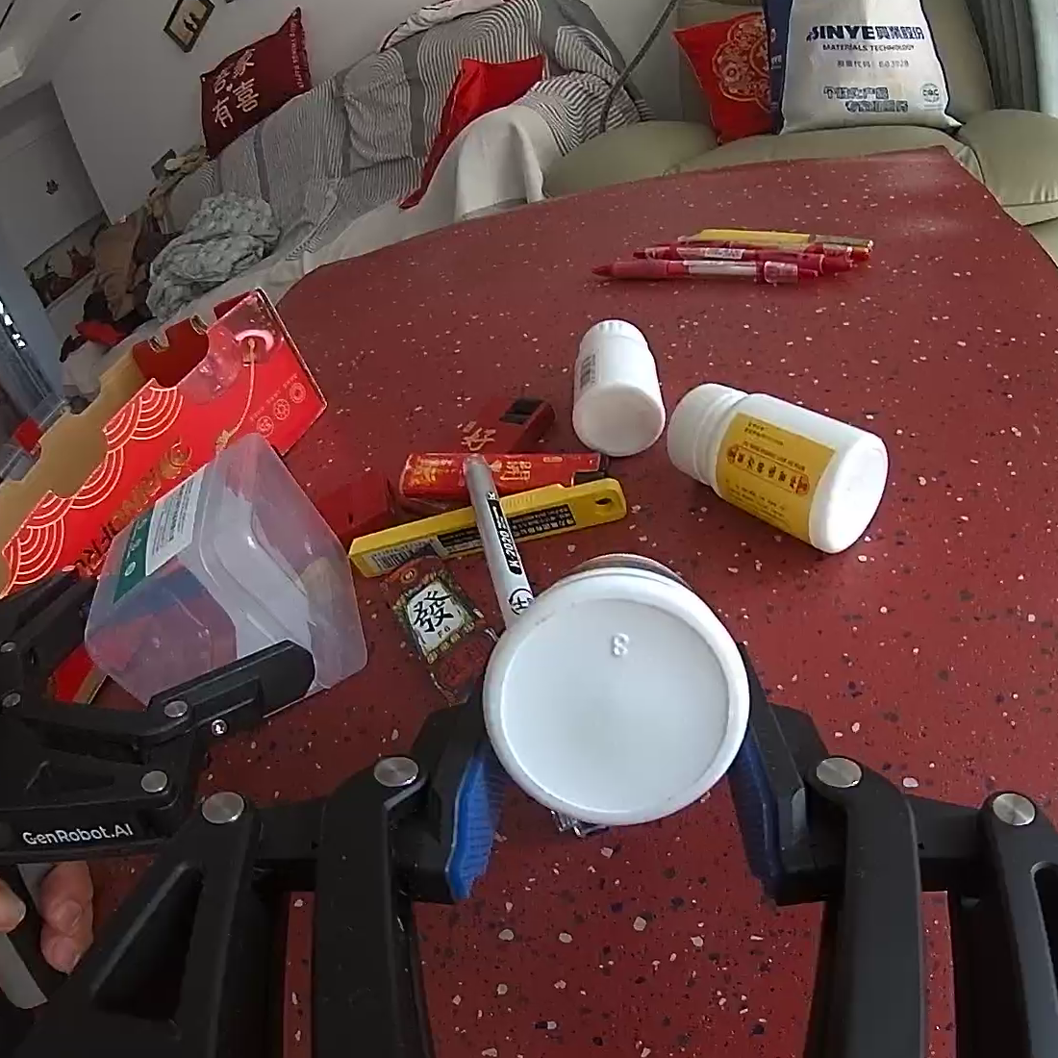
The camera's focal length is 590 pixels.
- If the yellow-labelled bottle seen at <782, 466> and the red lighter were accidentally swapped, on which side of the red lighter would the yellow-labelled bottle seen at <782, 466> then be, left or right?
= left
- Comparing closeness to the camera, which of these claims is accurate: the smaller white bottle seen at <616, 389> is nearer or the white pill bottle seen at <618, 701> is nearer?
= the white pill bottle is nearer
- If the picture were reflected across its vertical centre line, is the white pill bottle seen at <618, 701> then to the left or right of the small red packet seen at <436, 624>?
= left
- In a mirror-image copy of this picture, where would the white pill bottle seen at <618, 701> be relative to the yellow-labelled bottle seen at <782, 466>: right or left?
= right
